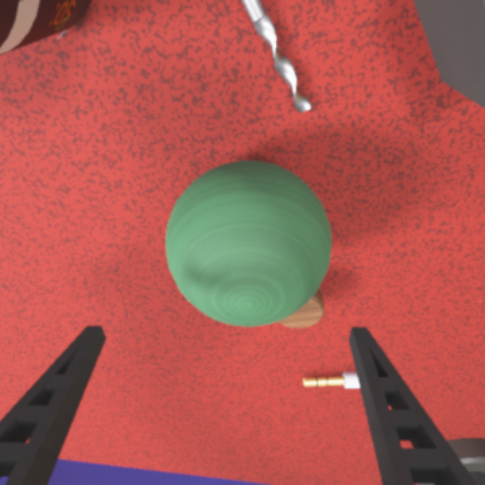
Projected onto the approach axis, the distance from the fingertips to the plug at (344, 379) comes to 8 centimetres.
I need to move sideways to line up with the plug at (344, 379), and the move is 7 centimetres right.
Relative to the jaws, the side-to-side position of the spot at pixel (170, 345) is 5 centimetres left.
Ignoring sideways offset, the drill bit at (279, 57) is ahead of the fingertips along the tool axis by 7 centimetres.
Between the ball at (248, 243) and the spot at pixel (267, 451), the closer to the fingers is the ball at (248, 243).
